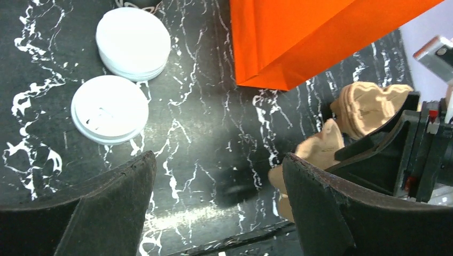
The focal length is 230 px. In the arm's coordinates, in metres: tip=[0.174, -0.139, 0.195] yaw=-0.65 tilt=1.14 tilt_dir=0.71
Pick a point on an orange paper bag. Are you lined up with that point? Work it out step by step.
Orange paper bag: at (296, 36)
Where the gripper would land, going straight down: (162, 169)
Offset right in the image ≈ 0.116 m
Offset up in the image ≈ 0.150 m
Image right, in the arm's axes = (cos(yaw), sin(yaw)) = (cos(-0.65), sin(-0.65)) = (0.796, -0.605)
Image up, in the arm's axes = (-sin(yaw), cos(yaw)) = (0.605, 0.796)
Move = offset right × image right + offset up × image up = 0.116 × (0.796, -0.605) + 0.150 × (0.605, 0.796) = (0.183, 0.049) m
New position = tip + move = (0.174, -0.139) + (0.183, 0.049) = (0.357, -0.090) m
Length of the move = √(0.183² + 0.049²) = 0.189 m
Lined up (within 0.02 m)? 0.189 ≥ 0.02, so no
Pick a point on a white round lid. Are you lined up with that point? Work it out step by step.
White round lid: at (109, 104)
Where the gripper would land, going straight down: (162, 169)
Offset right in the image ≈ -0.073 m
Offset up in the image ≈ 0.078 m
Image right, in the arm's axes = (cos(yaw), sin(yaw)) = (cos(-0.65), sin(-0.65)) = (0.796, -0.605)
Image up, in the arm's axes = (-sin(yaw), cos(yaw)) = (0.605, 0.796)
Move = offset right × image right + offset up × image up = -0.073 × (0.796, -0.605) + 0.078 × (0.605, 0.796) = (-0.011, 0.106) m
New position = tip + move = (0.174, -0.139) + (-0.011, 0.106) = (0.163, -0.033) m
Length of the move = √((-0.011)² + 0.106²) = 0.107 m
Lined up (within 0.02 m)? 0.107 ≥ 0.02, so no
